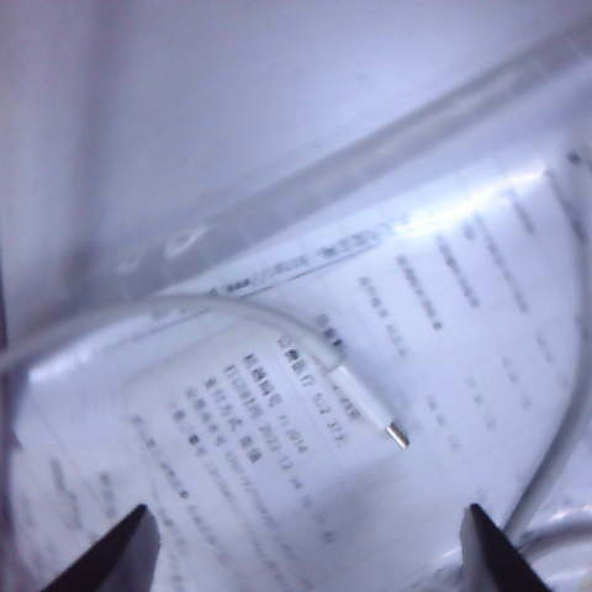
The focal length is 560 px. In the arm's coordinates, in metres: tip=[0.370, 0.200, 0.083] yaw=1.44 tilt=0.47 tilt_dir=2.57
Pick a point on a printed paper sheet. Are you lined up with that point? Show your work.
Printed paper sheet: pixel (477, 370)
Spot straight below the gripper: (290, 421)
Error right in the picture: about 0.047 m
Error up in the picture: about 0.012 m
Picture right, in the arm's axes = (cos(yaw), sin(yaw)) = (cos(1.44), sin(1.44)) = (0.130, 0.991)
Picture up, in the arm's axes = (-sin(yaw), cos(yaw)) = (-0.991, 0.130)
Move = error right * picture right + error up * picture up = 0.047 * (0.130, 0.991) + 0.012 * (-0.991, 0.130) = (-0.006, 0.048) m
New position = tip + move = (0.370, 0.200) + (-0.006, 0.048) = (0.364, 0.248) m
Length of the move = sqrt((-0.006)^2 + 0.048^2) = 0.048 m
Lined up (within 0.02 m)? 0.048 >= 0.02, so no
